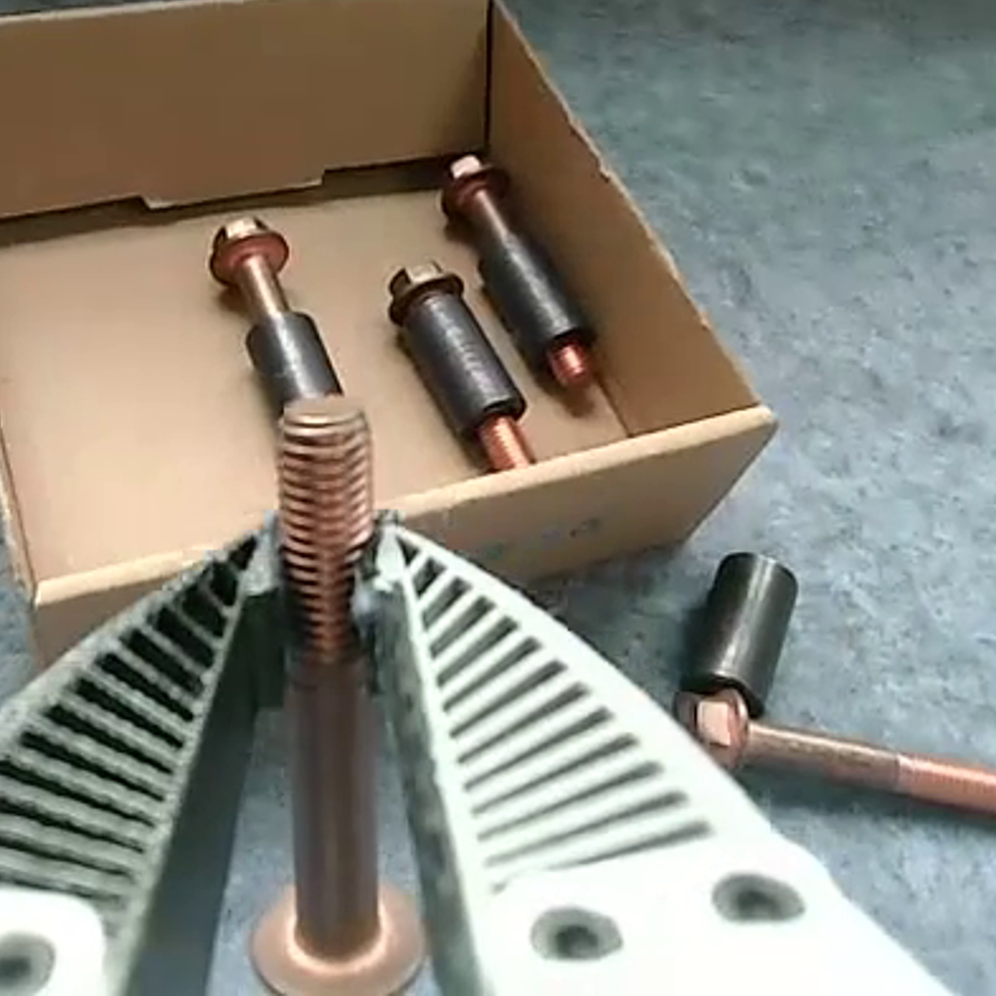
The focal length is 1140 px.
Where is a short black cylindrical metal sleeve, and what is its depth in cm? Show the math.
Location: (751, 601)
Endpoints: (700, 618), (782, 643)
Apparent size = √((782 - 700)² + (643 - 618)²) = 86 px
Real size ≈ 1.8 cm
Distance = focal length × real size / apparent size = 1140 × 1.8 / 86 = 23.9 cm
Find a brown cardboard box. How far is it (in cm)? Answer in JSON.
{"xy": [87, 145], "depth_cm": 29.2}
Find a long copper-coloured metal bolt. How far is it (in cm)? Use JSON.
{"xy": [328, 926], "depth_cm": 13.4}
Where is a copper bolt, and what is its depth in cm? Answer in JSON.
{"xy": [715, 718], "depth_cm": 23.4}
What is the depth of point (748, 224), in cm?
34.6
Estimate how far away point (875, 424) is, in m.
0.305
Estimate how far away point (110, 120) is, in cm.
29.0
